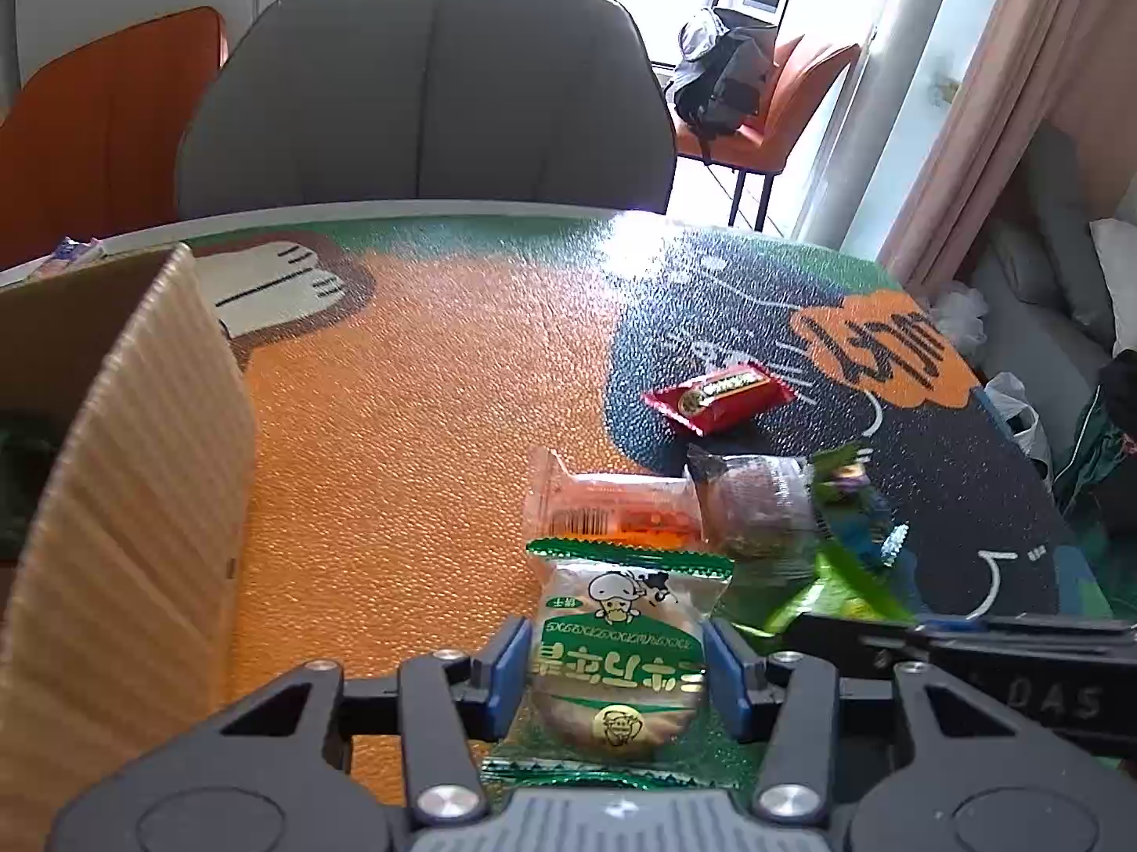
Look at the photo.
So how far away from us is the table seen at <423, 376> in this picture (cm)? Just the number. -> 24.7
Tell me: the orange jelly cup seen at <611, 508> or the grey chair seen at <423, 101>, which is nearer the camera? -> orange jelly cup
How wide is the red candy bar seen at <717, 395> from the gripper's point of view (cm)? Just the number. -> 2.6
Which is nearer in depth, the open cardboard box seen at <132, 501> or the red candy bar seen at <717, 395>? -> open cardboard box
